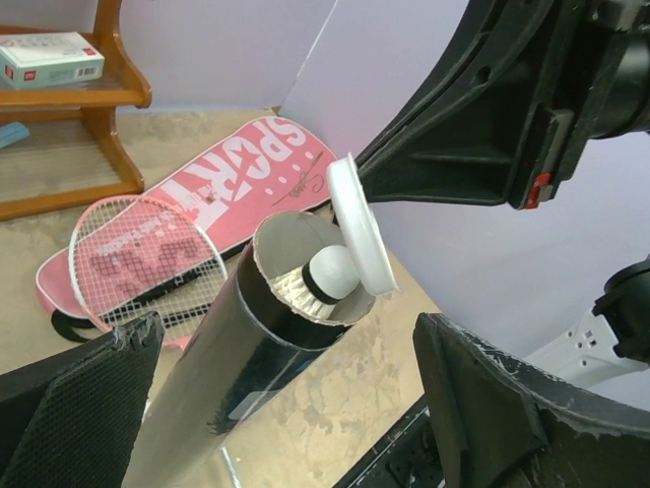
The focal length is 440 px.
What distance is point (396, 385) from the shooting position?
709mm

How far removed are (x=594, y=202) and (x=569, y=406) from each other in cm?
74.7

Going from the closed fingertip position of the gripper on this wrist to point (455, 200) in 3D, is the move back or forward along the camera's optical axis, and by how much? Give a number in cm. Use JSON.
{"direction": "forward", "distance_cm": 7.5}

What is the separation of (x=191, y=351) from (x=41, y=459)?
7.09 inches

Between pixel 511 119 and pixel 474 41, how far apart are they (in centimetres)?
3.9

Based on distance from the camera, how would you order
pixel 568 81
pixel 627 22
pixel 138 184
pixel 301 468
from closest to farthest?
1. pixel 627 22
2. pixel 568 81
3. pixel 301 468
4. pixel 138 184

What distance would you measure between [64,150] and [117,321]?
0.311 metres

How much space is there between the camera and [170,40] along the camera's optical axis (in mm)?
748

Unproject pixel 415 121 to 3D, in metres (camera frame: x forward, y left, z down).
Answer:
(0.203, -0.042, -0.057)

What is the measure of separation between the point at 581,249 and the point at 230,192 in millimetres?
604

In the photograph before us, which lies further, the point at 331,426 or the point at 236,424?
the point at 331,426

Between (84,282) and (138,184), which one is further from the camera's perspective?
(138,184)

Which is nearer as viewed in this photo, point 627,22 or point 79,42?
point 627,22

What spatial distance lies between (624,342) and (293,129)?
76.9 centimetres

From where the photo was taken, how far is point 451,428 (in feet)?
0.407

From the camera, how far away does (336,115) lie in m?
1.007

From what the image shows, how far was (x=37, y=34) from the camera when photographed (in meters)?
0.565

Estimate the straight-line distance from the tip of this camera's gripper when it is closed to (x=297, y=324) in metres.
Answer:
0.046

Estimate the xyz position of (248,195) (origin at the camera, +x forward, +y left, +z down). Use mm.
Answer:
(773, 136, -85)

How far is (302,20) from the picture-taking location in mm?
921

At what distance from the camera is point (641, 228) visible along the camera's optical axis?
2.207ft

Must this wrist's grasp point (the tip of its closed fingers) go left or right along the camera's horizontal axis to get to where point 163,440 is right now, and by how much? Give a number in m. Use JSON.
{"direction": "left", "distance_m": 0.109}

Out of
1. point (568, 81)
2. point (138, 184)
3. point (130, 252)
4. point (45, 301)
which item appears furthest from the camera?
point (138, 184)

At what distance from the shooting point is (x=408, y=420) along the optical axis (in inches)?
26.80

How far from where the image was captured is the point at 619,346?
0.425 metres

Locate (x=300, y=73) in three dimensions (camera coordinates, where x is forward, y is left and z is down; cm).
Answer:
(105.0, 6.0, -40.8)

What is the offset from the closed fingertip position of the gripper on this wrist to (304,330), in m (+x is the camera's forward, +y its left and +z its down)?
(0.047, 0.000, 0.012)
